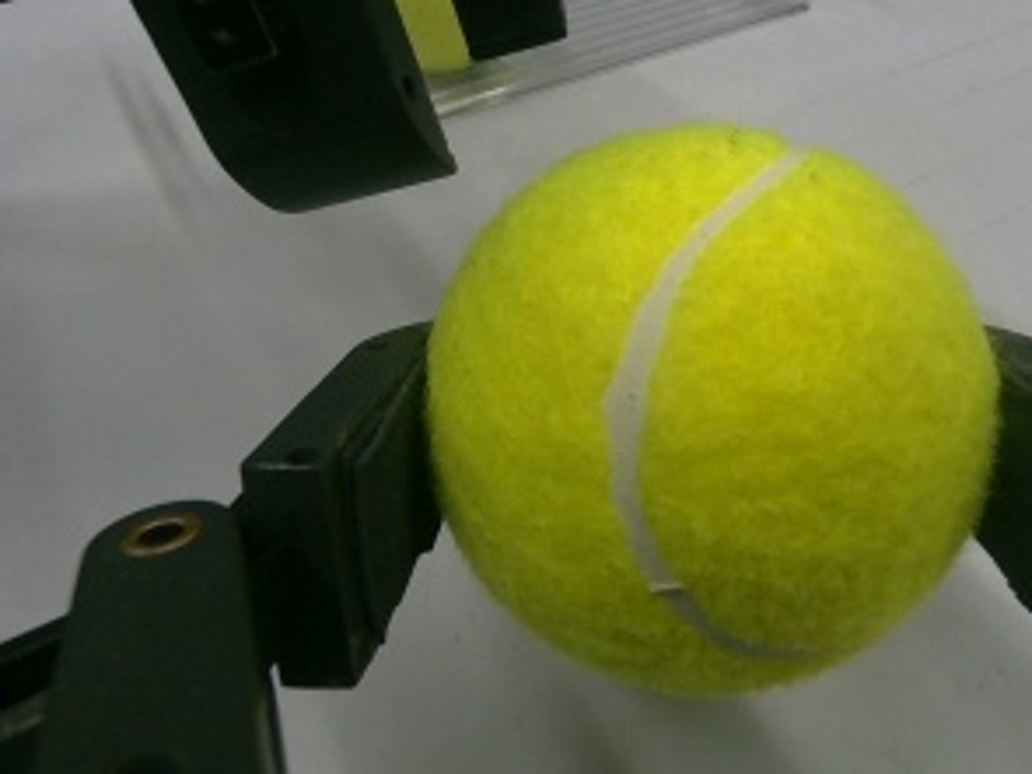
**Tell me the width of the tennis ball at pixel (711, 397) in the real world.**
0.05 m

